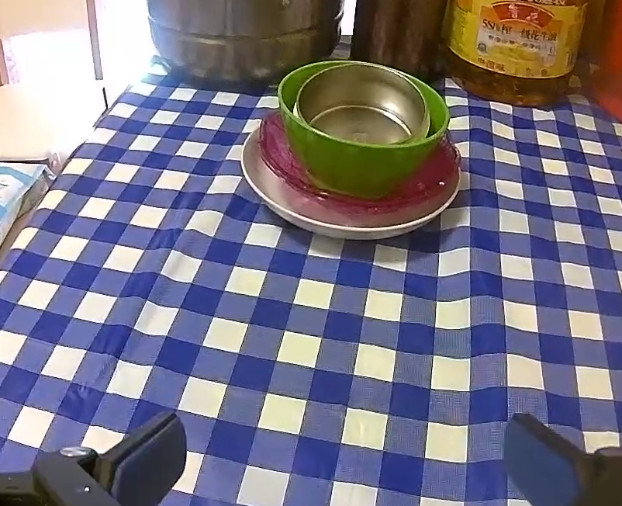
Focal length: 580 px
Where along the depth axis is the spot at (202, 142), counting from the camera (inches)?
It's about 23.9in away.
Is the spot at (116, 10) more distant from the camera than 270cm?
No.
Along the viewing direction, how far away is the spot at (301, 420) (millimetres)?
Depth: 370mm.
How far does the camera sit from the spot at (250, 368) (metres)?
About 0.399m from the camera.
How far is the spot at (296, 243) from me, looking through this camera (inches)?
Somewhere near 19.6in.
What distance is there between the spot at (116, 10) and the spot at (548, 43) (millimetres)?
It comes to 1267mm.
